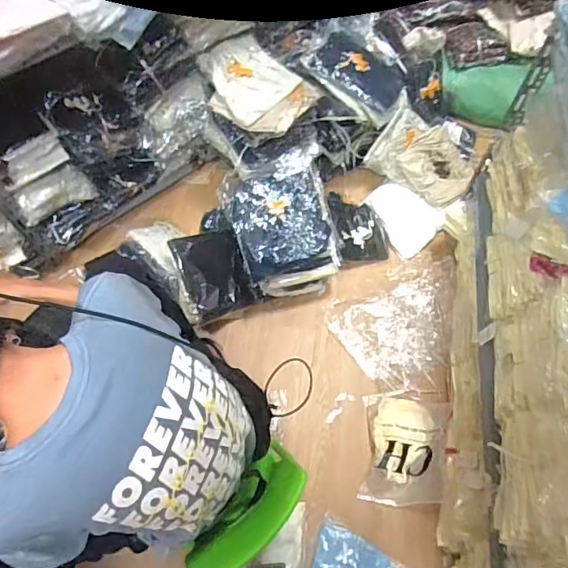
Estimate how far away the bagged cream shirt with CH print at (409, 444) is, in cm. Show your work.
Endpoints: (411, 398), (397, 507)
True size ≈ 30.3 cm
Apparent size = √((411 - 397)² + (507 - 398)²) = 110 px
Focal length ≈ 480 px
Distance = focal length · true size / apparent size = 480 · 30.3 / 110 = 132.2 cm
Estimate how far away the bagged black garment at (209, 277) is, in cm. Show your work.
Endpoints: (184, 236), (218, 319)
True size ≈ 28.6 cm
Apparent size = √((218 - 184)² + (319 - 236)²) = 90 px
Distance = focal length · true size / apparent size = 480 · 28.6 / 90 = 152.5 cm
